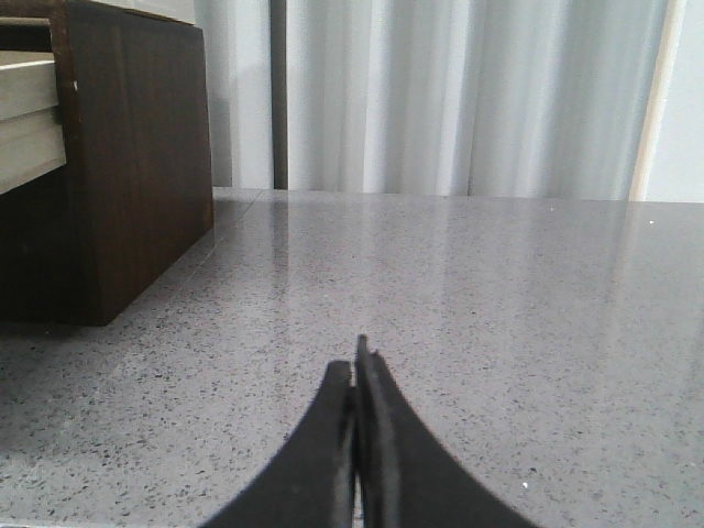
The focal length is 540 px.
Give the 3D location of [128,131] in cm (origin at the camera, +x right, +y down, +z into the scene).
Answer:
(-15.8, -8.6, 39.1)

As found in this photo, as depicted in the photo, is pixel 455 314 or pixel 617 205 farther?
pixel 617 205

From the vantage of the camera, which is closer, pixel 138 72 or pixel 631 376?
pixel 631 376

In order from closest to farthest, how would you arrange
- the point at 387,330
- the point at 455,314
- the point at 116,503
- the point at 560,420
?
1. the point at 116,503
2. the point at 560,420
3. the point at 387,330
4. the point at 455,314

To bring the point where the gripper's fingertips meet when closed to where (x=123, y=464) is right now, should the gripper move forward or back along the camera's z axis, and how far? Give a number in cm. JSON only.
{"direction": "forward", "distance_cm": 13.7}

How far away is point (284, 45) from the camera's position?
74.3 centimetres

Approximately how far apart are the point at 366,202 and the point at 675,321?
1.361 feet

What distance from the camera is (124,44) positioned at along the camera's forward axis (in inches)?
14.98

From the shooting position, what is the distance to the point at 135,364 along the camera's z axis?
1.099 ft

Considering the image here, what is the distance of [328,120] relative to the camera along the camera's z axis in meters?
0.77

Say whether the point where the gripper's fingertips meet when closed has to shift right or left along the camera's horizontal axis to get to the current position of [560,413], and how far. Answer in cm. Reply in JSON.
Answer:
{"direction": "right", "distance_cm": 11.5}

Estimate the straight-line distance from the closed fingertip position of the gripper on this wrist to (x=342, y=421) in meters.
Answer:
0.03

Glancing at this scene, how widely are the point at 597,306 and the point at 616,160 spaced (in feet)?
1.40

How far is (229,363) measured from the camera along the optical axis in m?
0.34

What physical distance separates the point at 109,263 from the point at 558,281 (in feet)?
1.22

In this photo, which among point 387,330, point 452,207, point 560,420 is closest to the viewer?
point 560,420

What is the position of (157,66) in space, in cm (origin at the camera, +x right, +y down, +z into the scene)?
(-15.3, -14.8, 43.7)

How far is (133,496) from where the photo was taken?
236 mm

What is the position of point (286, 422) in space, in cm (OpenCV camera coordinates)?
(-3.3, 9.0, 28.6)

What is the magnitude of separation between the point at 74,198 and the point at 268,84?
18.26 inches

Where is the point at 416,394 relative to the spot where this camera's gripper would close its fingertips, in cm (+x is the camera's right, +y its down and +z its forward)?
(3.6, 5.1, 19.8)

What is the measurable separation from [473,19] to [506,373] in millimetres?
538

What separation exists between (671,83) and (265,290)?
2.067 ft

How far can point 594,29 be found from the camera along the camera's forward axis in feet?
2.37

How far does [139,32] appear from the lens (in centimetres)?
40.1

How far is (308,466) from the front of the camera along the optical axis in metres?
0.07

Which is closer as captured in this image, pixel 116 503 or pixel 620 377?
pixel 116 503
